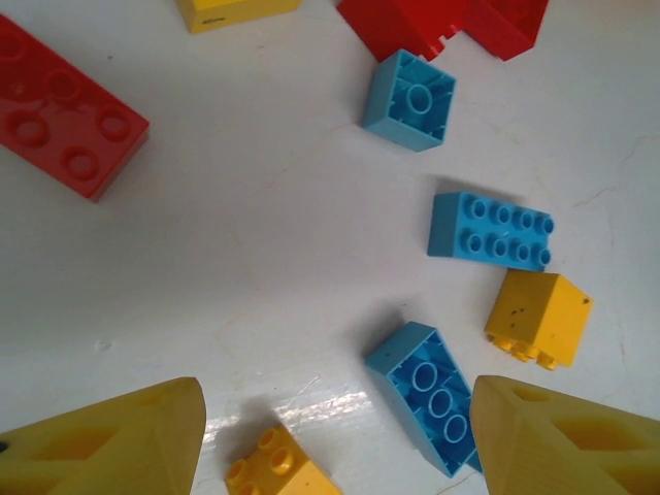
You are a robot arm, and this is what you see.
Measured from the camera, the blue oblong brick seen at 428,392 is 18cm away.
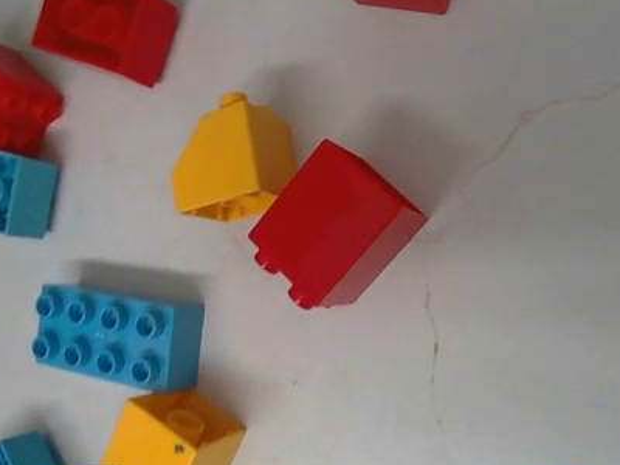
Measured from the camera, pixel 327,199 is 18cm away.
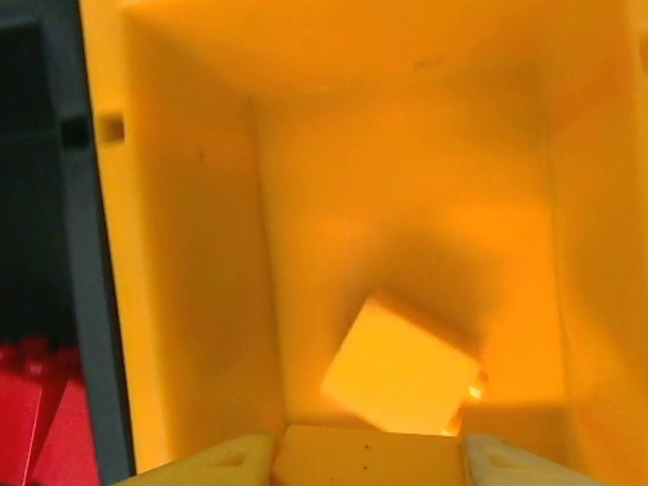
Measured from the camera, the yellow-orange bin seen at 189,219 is 14cm away.
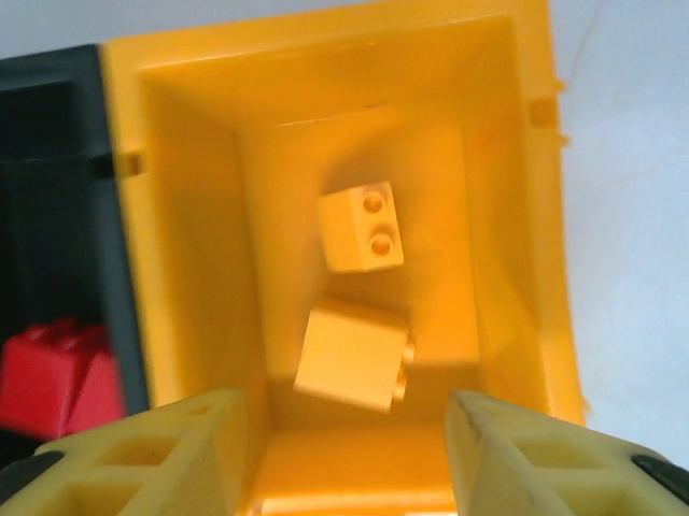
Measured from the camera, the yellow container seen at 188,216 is 14cm away.
